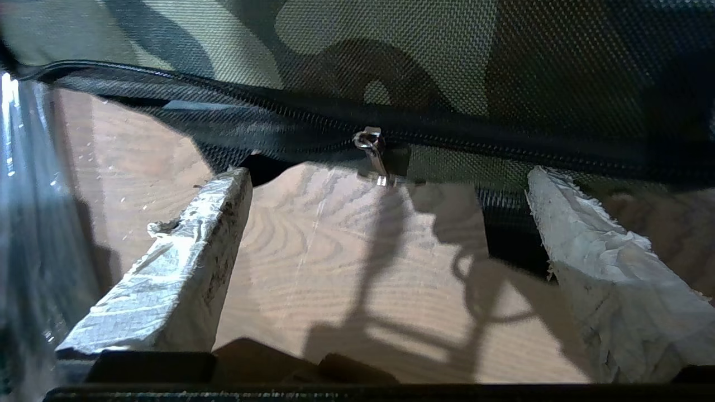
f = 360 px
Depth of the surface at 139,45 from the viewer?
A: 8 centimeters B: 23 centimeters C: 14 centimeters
C: 14 centimeters
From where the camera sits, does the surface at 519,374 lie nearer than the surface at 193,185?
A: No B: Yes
B: Yes
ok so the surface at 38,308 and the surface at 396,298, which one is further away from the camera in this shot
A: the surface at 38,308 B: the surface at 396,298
A: the surface at 38,308
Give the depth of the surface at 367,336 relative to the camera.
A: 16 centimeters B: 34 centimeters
B: 34 centimeters
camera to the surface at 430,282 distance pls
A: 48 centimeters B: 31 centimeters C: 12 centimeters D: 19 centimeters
B: 31 centimeters
